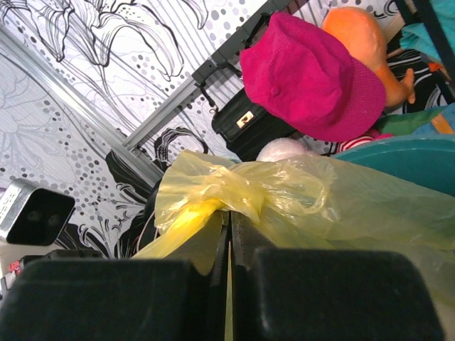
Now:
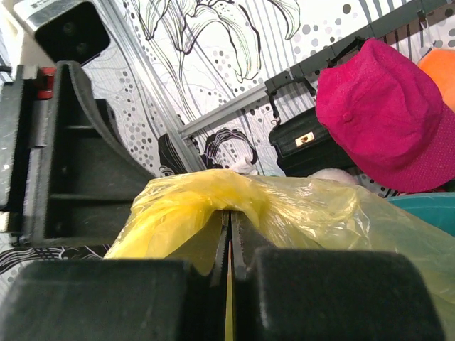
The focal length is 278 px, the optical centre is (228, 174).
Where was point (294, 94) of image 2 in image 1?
[223, 79]
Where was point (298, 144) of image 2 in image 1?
[240, 126]
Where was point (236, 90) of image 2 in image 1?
[167, 89]
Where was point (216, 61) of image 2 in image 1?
[138, 66]
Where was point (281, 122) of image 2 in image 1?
[218, 109]
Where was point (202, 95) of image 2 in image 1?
[135, 103]
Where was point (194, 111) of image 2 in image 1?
[132, 121]
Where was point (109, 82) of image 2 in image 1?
[32, 116]
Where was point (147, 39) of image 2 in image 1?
[58, 61]
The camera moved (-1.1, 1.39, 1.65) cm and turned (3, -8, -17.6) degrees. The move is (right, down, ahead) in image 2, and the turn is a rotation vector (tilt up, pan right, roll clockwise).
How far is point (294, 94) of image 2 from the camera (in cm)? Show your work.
In image 1: (223, 79)
Lens distortion: small
With the camera's turn undone = (223, 79) rotated by (-3, 8, 17.6) degrees = (288, 102)
Disparity in y = 102 - 94 = 8 px, too small to triangulate
Depth by eye: about 62.2 cm
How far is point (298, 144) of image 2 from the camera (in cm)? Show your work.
In image 1: (240, 126)
Lens distortion: small
With the camera's turn undone = (240, 126) rotated by (-3, 8, 17.6) degrees = (291, 152)
Disparity in y = 152 - 144 = 8 px, too small to triangulate
Depth by eye: about 59.0 cm
